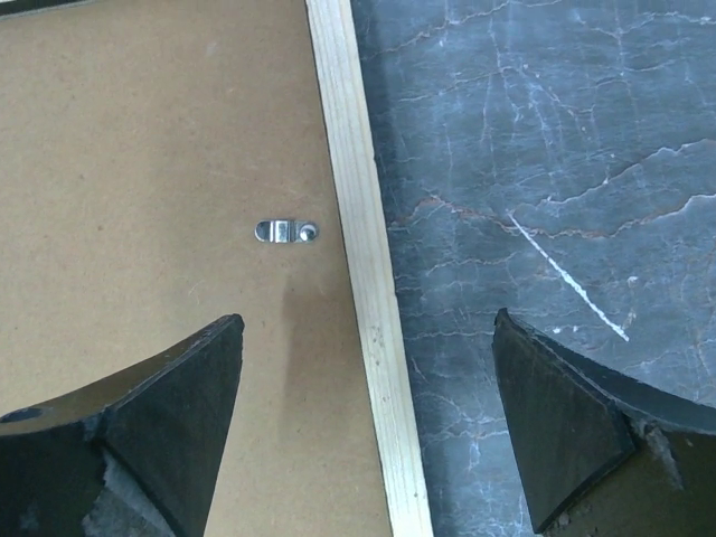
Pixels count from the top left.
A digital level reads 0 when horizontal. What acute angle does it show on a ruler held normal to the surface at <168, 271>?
88 degrees

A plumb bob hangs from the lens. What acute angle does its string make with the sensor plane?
85 degrees

